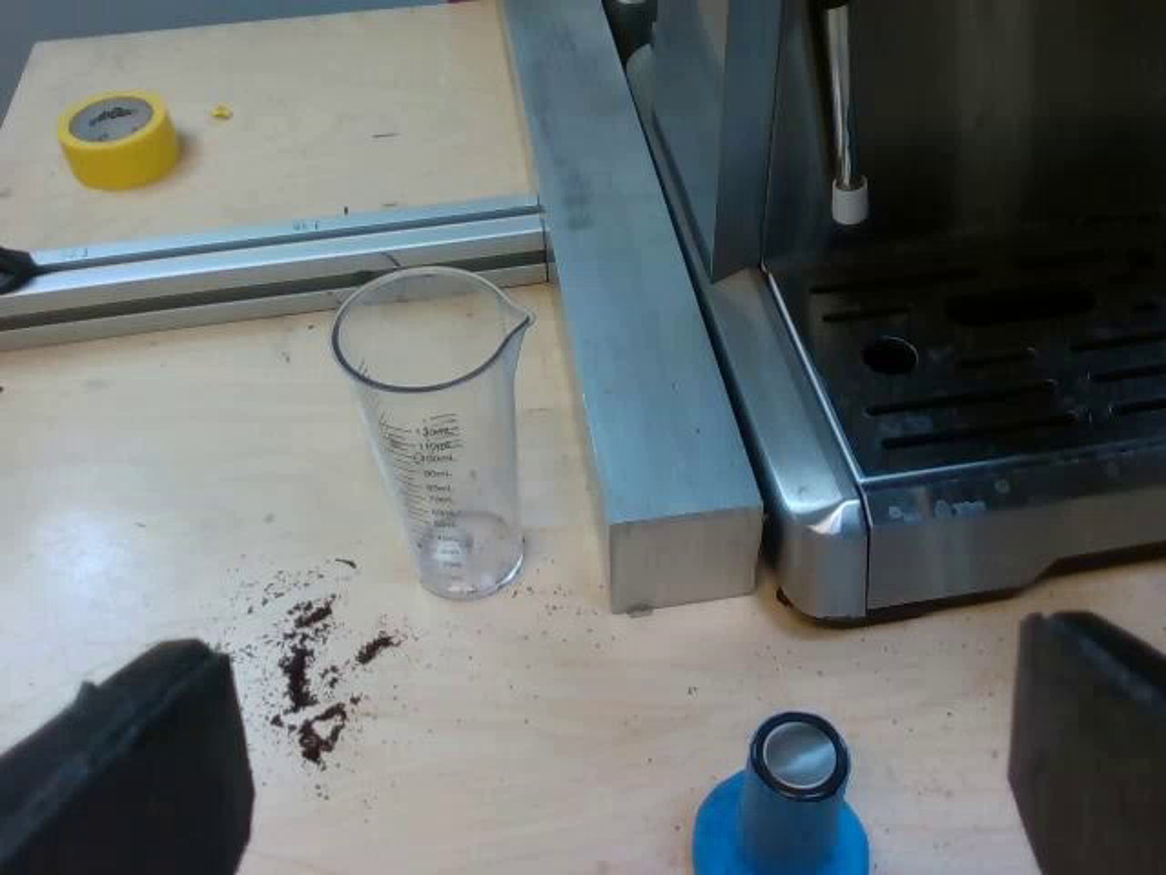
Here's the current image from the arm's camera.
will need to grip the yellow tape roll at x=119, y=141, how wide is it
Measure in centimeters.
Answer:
5.4 cm
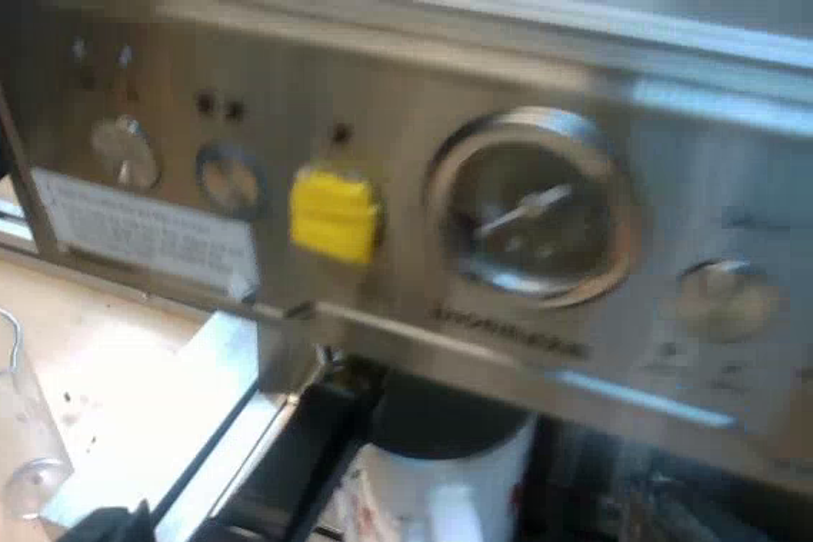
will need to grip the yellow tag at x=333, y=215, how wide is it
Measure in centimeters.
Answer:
2.3 cm
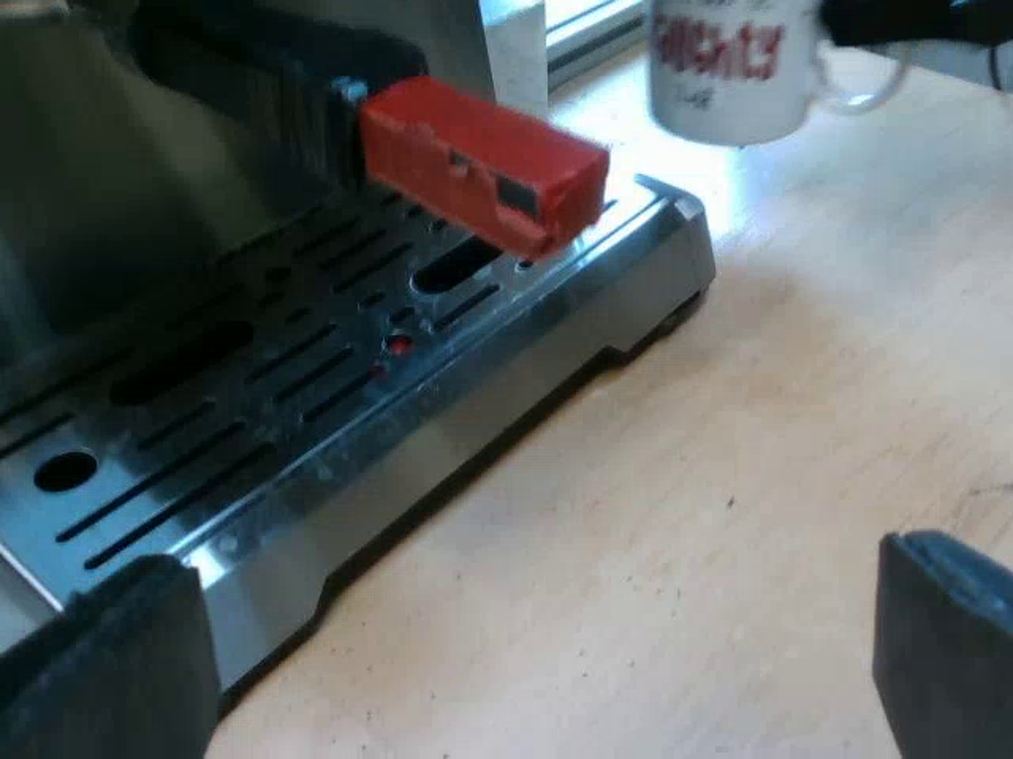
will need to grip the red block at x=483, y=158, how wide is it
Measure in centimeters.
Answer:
2.4 cm
